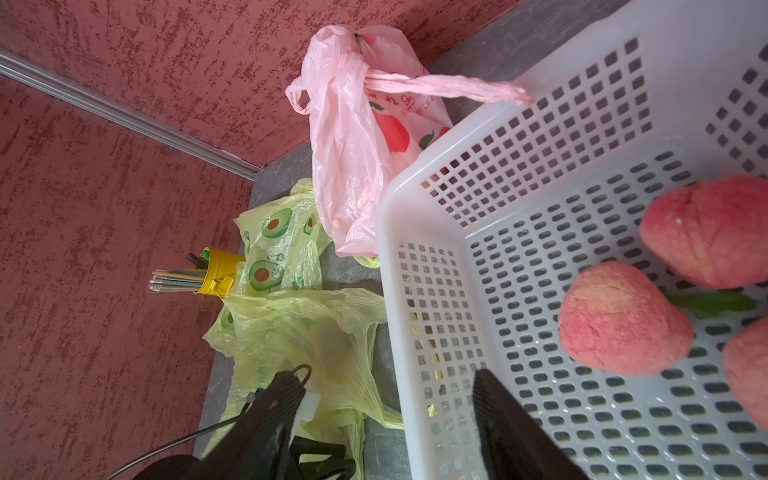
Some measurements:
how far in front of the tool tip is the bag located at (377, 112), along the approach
~19.7cm.
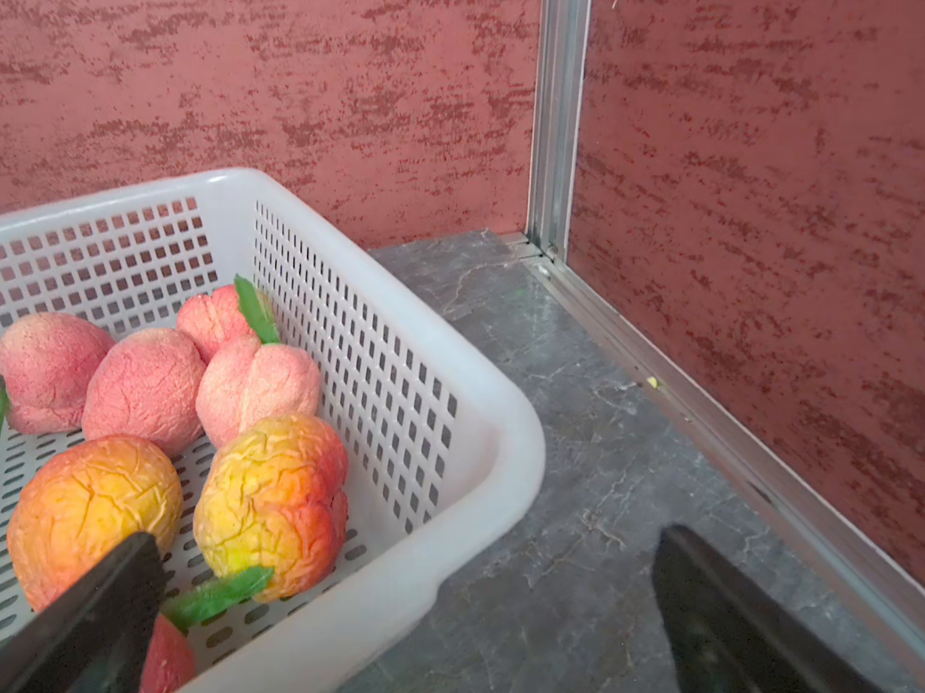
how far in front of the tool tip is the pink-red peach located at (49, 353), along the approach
~17.2cm.
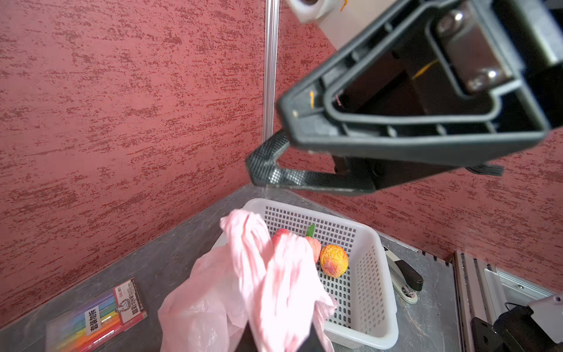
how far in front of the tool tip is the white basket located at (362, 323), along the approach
~15.9cm.
